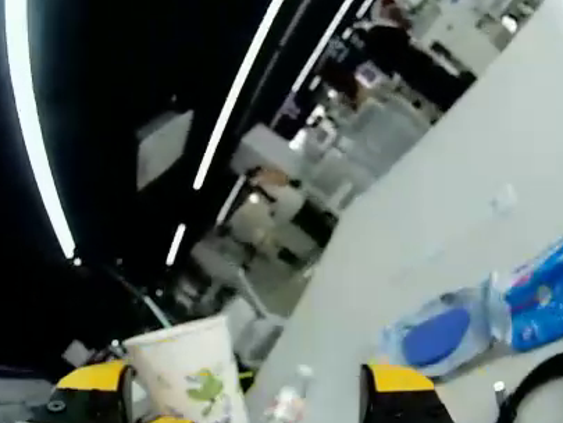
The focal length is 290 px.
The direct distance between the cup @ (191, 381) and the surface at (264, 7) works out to 4469 mm.
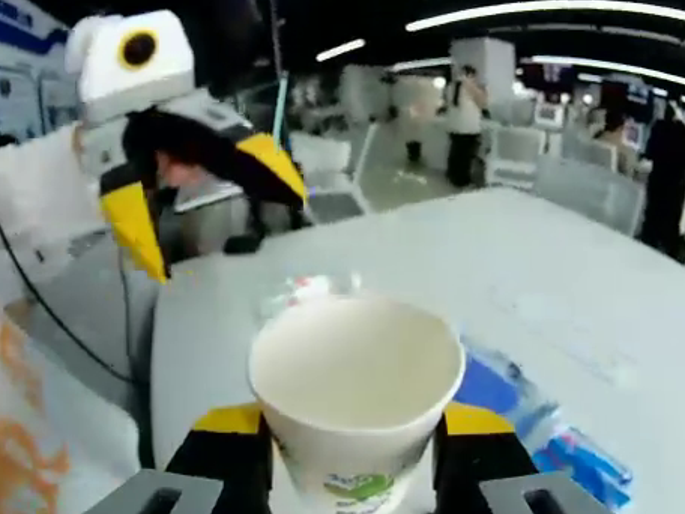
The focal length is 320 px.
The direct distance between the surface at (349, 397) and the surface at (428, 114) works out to 5017 mm.
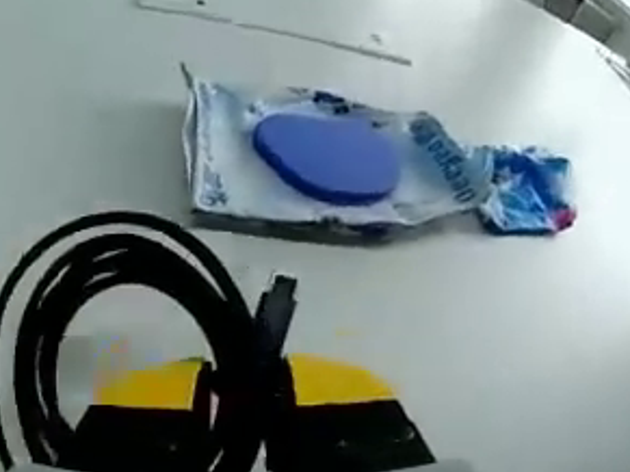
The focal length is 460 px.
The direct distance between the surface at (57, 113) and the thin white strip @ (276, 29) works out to 236 mm.
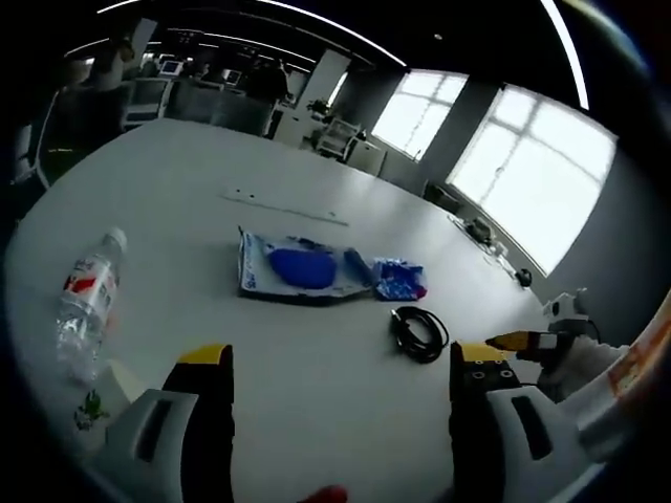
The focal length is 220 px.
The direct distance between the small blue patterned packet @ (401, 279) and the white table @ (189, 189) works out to 450 mm.
